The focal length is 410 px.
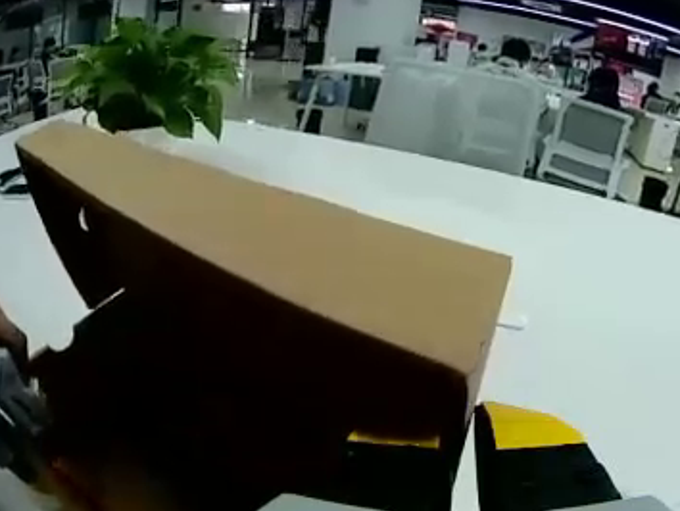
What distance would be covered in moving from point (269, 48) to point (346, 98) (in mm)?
2367

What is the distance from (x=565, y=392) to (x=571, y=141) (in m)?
2.206

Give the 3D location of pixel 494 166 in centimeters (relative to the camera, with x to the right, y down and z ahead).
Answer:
(41.3, -24.2, 101.7)

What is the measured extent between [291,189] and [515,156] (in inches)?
24.42

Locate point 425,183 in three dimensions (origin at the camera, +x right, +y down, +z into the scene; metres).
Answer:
(0.179, -0.152, 0.831)

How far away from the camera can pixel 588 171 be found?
205.0cm

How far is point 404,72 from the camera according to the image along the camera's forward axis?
1.080m

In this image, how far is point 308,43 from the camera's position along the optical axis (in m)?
5.318

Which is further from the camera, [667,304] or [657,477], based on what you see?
[667,304]

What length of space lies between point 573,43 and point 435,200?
513.0 cm

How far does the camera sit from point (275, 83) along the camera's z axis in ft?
16.648

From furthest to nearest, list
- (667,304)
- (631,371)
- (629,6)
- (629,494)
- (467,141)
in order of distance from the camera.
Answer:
1. (629,6)
2. (467,141)
3. (667,304)
4. (631,371)
5. (629,494)

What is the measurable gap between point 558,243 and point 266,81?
17.220 feet

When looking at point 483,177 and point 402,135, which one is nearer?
point 483,177

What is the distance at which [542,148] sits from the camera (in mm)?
2243

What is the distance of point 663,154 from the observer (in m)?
3.811

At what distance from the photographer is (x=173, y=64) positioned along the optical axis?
615 mm

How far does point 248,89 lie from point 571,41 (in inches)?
172.90

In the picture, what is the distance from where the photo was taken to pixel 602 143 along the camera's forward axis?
6.329 ft

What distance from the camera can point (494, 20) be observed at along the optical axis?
4.557m

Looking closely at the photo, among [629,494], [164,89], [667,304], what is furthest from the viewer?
[164,89]

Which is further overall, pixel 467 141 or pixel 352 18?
pixel 352 18

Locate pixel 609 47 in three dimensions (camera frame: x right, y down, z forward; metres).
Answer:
(2.067, -1.682, 2.379)
